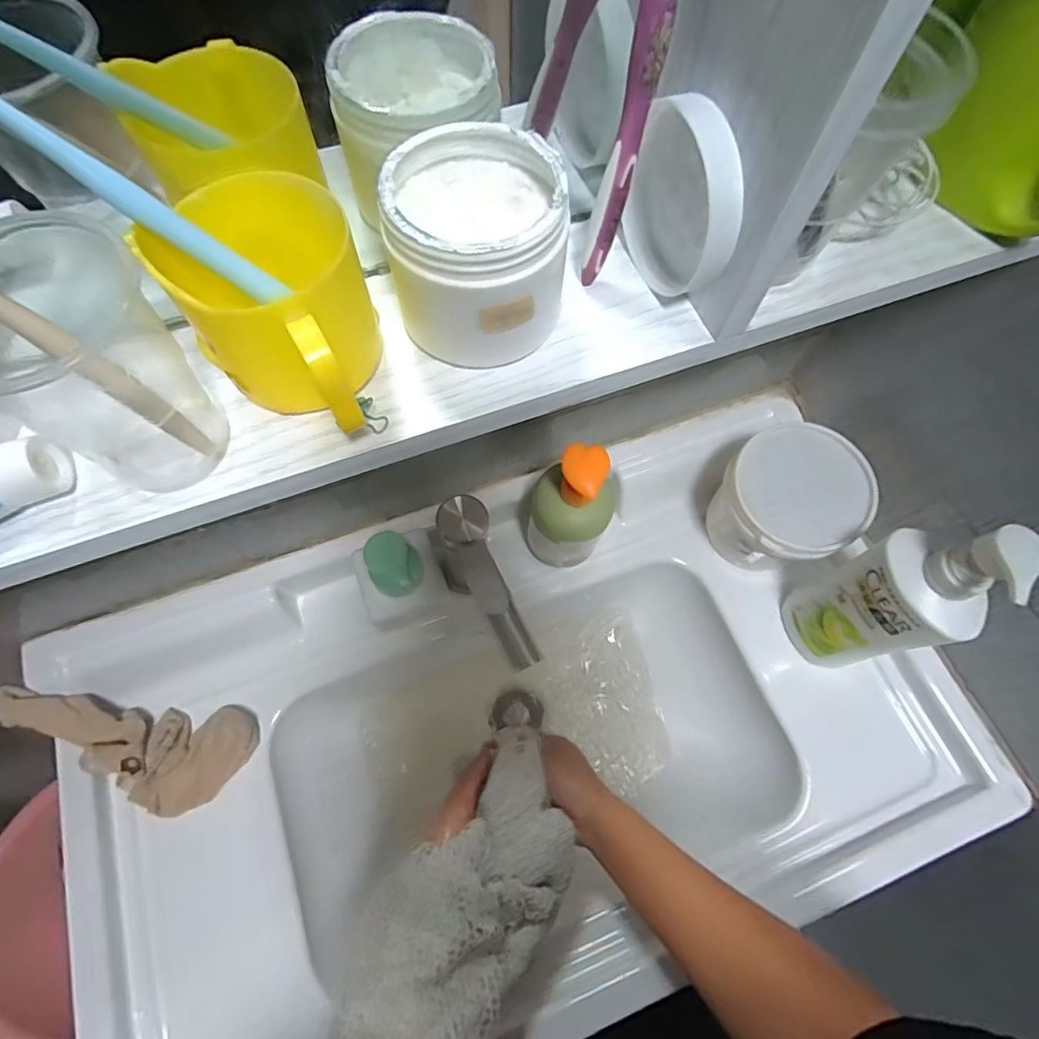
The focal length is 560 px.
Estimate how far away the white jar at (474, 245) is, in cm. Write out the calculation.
Opposite edges: (474, 122), (474, 369)
Actual size ≈ 11.1 cm
Size in pixels = 369 − 122 = 247 px
Depth = focal length × actual size ÷ size in pixels = 560 × 11.1 ÷ 247 = 25.2 cm
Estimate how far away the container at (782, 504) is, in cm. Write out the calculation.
Opposite edges: (708, 505), (878, 505)
Actual size ≈ 17.1 cm
Size in pixels = 878 − 708 = 170 px
Depth = focal length × actual size ÷ size in pixels = 560 × 17.1 ÷ 170 = 56.3 cm
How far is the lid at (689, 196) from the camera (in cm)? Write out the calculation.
Opposite edges: (710, 100), (663, 298)
Actual size ≈ 9.4 cm
Size in pixels = √((710 − 663)² + (298 − 100)²) = 204 px
Depth = focal length × actual size ÷ size in pixels = 560 × 9.4 ÷ 204 = 25.8 cm
